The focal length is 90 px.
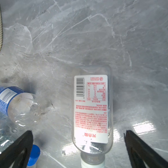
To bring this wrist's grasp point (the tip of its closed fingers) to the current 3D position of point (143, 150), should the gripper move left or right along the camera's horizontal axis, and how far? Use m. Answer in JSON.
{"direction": "right", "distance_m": 0.049}

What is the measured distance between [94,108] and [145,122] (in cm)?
9.5

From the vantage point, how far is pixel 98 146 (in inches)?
5.54

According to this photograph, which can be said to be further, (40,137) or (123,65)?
(40,137)

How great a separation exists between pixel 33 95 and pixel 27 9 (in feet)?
0.722

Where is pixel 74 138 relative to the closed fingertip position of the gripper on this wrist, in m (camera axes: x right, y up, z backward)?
(-0.008, -0.032, -0.056)

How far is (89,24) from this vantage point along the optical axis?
195mm

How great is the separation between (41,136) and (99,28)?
256 millimetres

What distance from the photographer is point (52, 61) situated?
0.215 m

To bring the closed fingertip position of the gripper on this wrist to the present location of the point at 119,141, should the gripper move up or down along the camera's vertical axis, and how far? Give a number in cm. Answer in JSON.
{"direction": "down", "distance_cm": 4.8}

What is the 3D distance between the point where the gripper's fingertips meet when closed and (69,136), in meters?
0.121

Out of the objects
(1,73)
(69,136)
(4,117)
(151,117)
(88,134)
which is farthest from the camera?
(1,73)

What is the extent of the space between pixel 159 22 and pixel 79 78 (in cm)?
16.1

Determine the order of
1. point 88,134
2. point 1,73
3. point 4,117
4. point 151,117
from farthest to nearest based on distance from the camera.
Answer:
point 1,73 > point 4,117 > point 151,117 > point 88,134

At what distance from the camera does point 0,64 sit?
0.851ft

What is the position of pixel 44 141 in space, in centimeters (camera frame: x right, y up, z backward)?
(-9.1, -12.5, -21.5)

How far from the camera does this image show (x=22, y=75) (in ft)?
0.778

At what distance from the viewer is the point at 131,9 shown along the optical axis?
0.176 m

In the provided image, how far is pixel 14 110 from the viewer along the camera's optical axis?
17.1 centimetres

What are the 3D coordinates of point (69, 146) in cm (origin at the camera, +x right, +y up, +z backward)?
(-3.1, -12.2, -20.0)

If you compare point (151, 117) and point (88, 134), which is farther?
point (151, 117)

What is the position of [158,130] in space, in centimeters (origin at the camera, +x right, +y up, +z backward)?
(12.0, -7.0, -16.2)

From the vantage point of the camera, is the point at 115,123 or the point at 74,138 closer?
the point at 74,138

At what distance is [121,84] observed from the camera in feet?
0.580

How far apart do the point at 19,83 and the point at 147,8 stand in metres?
0.315

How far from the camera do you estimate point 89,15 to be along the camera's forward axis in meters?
0.196

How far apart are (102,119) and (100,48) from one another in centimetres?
12.5
